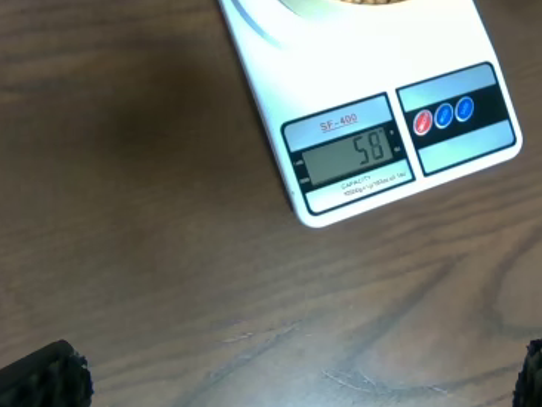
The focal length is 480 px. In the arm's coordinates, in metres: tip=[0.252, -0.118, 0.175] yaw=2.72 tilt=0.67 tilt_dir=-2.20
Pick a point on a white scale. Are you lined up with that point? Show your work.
White scale: at (372, 148)
Where the gripper would land if lowered straight down: (255, 329)
Gap right in the image ≈ 0.064 m
Gap up in the image ≈ 0.103 m
Image right, in the arm's axes = (cos(yaw), sin(yaw)) = (cos(2.72), sin(2.72)) = (-0.912, 0.409)
Image up, in the arm's axes = (-sin(yaw), cos(yaw)) = (-0.409, -0.912)
Move = gap right × image right + gap up × image up = 0.064 × (-0.912, 0.409) + 0.103 × (-0.409, -0.912) = (-0.100, -0.068) m
New position = tip + move = (0.252, -0.118) + (-0.100, -0.068) = (0.152, -0.186) m
Length of the move = √((-0.100)² + (-0.068)²) = 0.121 m
Lined up (within 0.02 m)? 0.121 ≥ 0.02, so no
